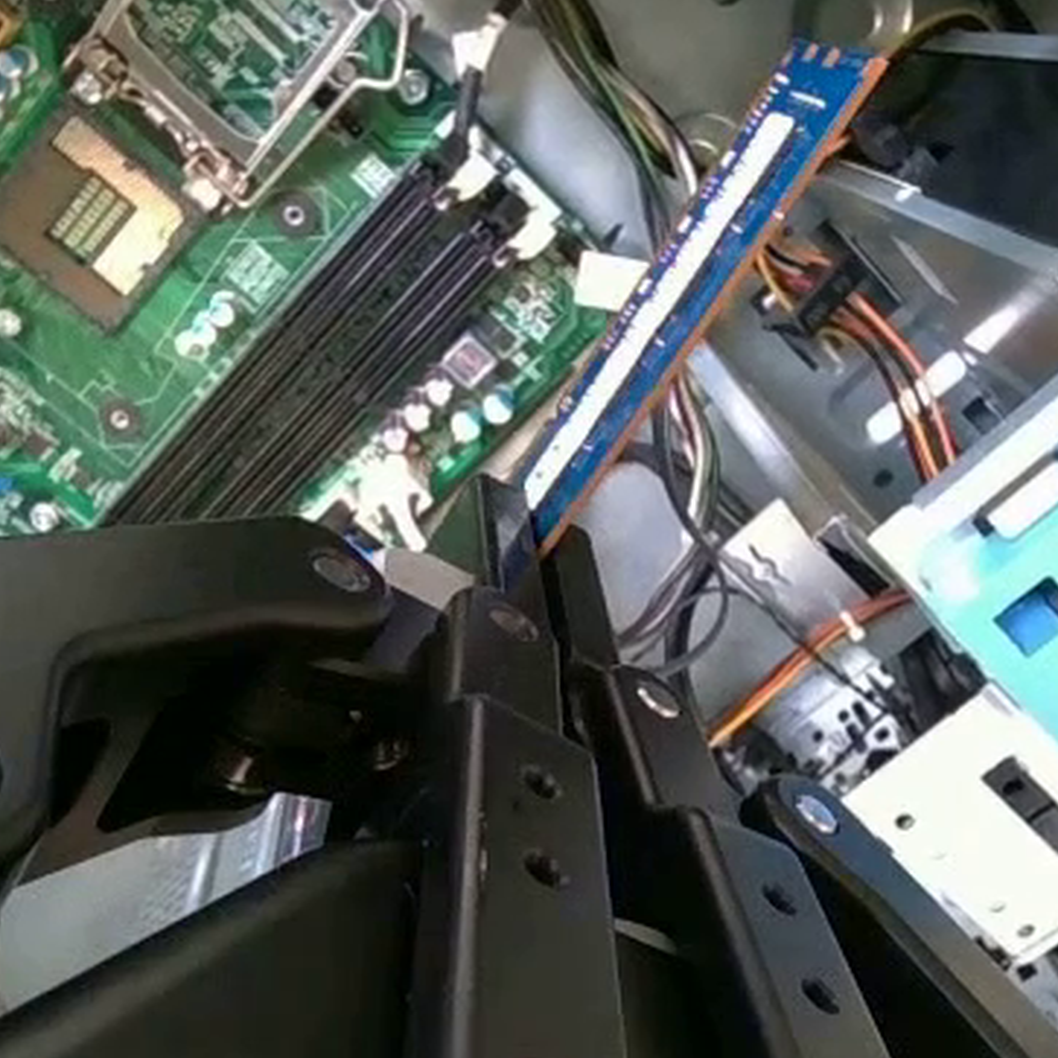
Tell me how far into the scene the square chip socket at <80, 214> sits, measured from the camera. A rough figure will do.
Answer:
About 12 inches
So how far away from us is the green board at <62, 403> in this picture? A rough figure will do.
Answer:
About 13 inches
Planning a pinch grasp: is the square chip socket at <80, 214> narrower than the 1 inch finger gap? Answer yes or no.
Answer:
No
